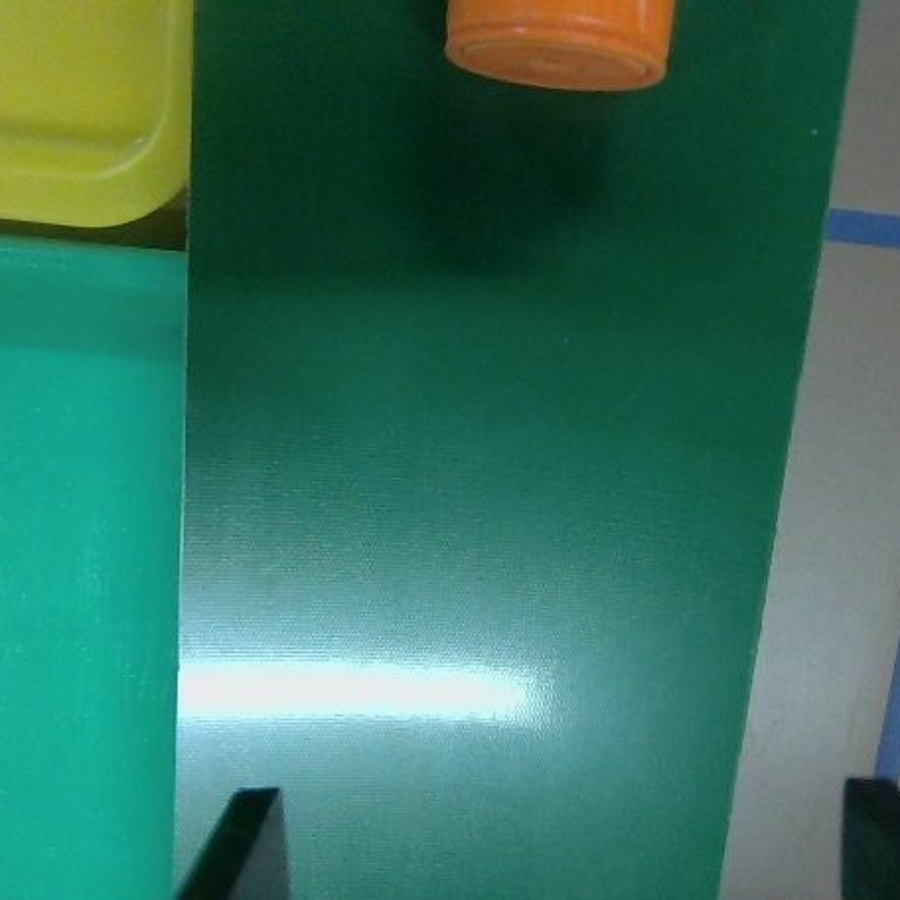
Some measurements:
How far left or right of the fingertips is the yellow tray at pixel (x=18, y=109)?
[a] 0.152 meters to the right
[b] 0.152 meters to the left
[b] 0.152 meters to the left
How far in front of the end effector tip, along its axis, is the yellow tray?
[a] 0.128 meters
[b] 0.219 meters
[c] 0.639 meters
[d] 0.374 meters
[a] 0.128 meters
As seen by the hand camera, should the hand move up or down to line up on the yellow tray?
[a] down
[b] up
[b] up
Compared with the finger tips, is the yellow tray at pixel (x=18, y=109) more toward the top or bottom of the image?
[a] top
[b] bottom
[a] top
